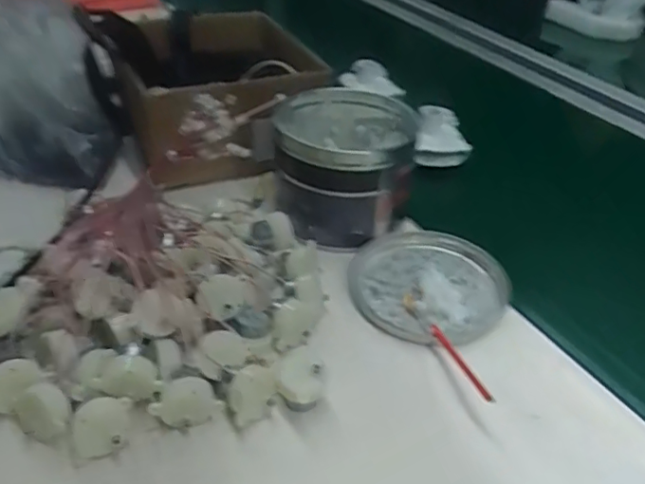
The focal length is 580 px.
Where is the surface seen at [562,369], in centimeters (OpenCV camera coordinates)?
(17.4, 9.2, 40.5)

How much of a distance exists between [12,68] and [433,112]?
1.416 ft

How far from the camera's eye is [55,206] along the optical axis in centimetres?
58.6

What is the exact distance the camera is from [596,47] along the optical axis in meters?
1.118

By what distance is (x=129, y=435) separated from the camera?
0.358 m

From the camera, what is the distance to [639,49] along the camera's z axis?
4.997ft

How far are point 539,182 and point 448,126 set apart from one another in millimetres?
166

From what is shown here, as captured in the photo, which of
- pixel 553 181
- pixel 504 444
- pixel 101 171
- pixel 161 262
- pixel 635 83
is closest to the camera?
pixel 504 444

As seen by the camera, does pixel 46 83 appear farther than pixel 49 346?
Yes

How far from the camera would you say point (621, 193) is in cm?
73.3

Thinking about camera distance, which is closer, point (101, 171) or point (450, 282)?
point (450, 282)

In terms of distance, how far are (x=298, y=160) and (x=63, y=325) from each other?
21.0 centimetres

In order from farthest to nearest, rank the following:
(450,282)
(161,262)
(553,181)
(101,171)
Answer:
(553,181), (101,171), (450,282), (161,262)

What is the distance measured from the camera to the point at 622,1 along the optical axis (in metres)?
1.053

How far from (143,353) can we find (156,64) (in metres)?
0.394

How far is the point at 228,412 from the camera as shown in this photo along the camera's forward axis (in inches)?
14.48

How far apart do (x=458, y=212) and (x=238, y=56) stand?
13.15 inches

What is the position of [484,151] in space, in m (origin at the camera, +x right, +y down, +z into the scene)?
(0.204, -0.114, 0.713)

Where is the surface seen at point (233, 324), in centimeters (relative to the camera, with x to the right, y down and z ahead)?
(-6.1, 5.7, 40.6)

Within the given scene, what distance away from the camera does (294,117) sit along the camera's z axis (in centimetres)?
55.4

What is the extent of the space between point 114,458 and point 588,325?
689 mm

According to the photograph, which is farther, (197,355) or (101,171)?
(101,171)

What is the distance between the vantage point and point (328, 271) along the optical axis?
0.481 m
